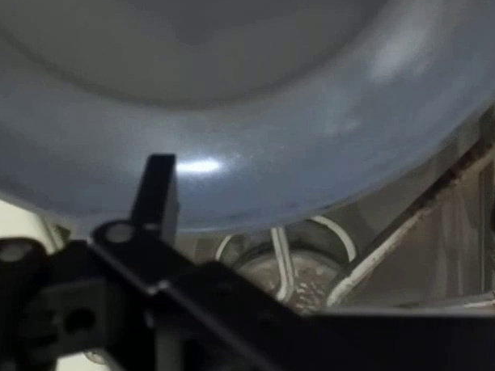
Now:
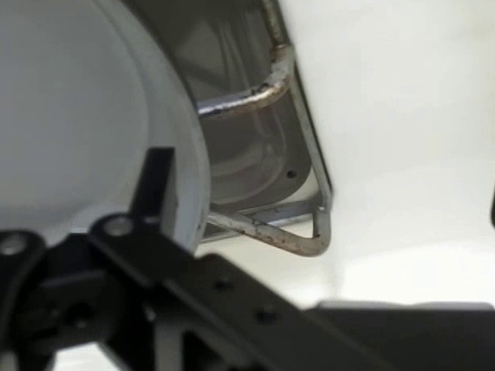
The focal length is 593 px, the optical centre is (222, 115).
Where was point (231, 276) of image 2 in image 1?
on the gripper
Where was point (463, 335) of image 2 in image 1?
on the gripper
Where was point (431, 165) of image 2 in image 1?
out of view
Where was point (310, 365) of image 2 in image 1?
on the gripper
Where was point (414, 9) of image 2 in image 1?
out of view
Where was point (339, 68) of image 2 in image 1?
out of view
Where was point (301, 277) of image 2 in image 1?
out of view
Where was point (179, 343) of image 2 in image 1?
on the gripper
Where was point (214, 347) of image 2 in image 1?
on the gripper
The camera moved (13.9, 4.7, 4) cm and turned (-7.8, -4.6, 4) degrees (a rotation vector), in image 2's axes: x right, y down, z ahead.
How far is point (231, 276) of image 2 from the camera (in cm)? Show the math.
Same point in image 1: it moves with the camera, so can't triangulate
Depth ~ 9.5 cm
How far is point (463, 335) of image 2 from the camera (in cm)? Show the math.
Same point in image 1: it moves with the camera, so can't triangulate
Depth ~ 9.1 cm
